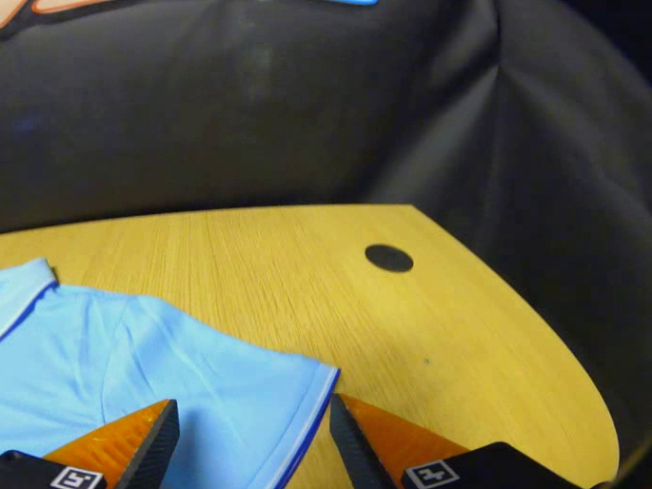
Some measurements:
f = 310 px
depth of the shirt located at (47, 367): 12 cm
dist the shirt located at (47, 367) to the point at (424, 83): 60 cm
the point at (202, 454) → the point at (290, 145) length: 37 cm
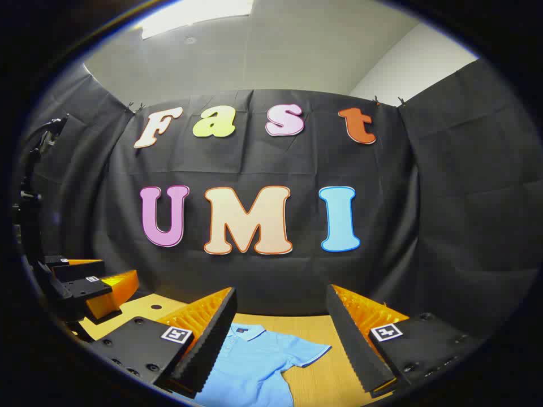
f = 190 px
depth of the point at (249, 207): 72 cm
dist the point at (390, 172) to the point at (249, 207): 72 cm
the point at (364, 217) → the point at (163, 303) length: 102 cm
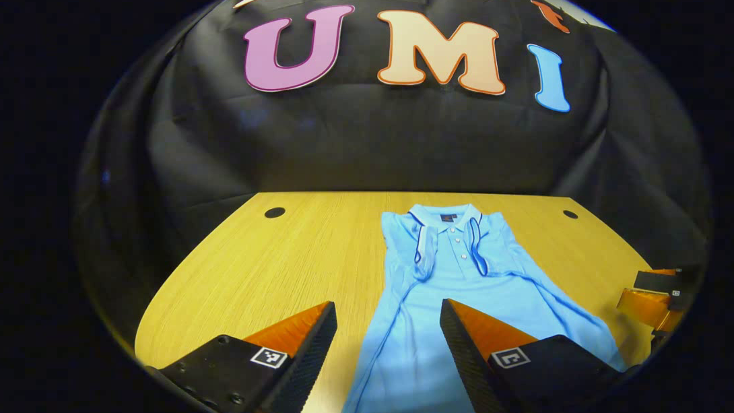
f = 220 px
depth of the point at (458, 308): 11 cm
dist the button placket located at (457, 239) to the wooden table located at (283, 266): 30 cm
the point at (414, 371) → the point at (458, 308) length: 12 cm
